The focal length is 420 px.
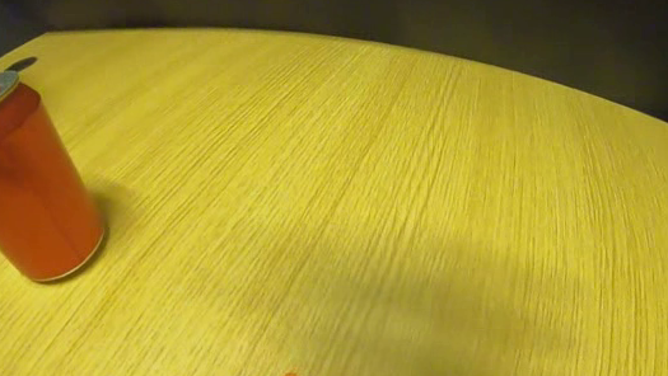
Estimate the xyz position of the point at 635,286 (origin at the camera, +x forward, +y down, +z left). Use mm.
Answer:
(177, 56, -175)

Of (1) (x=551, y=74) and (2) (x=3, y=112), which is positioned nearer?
(2) (x=3, y=112)

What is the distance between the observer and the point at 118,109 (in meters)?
0.295

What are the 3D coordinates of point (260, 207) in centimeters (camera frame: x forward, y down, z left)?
(21.0, 1.1, 3.8)

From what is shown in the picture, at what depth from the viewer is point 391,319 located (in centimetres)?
16.3

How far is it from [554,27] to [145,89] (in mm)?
368

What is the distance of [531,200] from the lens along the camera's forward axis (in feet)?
0.730

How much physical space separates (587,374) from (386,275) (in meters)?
0.114

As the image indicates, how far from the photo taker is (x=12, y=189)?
133 mm

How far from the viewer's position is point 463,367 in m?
0.147

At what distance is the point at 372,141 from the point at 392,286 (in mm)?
116

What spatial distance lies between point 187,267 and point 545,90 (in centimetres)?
35.0

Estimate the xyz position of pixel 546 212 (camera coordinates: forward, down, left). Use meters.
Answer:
(0.215, 0.013, -0.125)

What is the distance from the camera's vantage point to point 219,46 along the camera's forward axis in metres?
0.382

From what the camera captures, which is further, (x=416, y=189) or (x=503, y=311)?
(x=416, y=189)

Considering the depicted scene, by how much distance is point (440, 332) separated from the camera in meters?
0.159

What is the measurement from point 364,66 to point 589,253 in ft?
0.811

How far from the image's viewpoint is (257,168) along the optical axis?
23.5cm

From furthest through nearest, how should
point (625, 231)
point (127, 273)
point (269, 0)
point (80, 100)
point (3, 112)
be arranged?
point (269, 0) → point (80, 100) → point (625, 231) → point (127, 273) → point (3, 112)

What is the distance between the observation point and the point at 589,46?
30.1cm

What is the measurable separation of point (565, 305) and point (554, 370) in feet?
0.128

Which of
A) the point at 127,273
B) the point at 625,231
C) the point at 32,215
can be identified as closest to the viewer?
the point at 32,215

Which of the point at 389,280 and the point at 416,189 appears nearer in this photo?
the point at 389,280
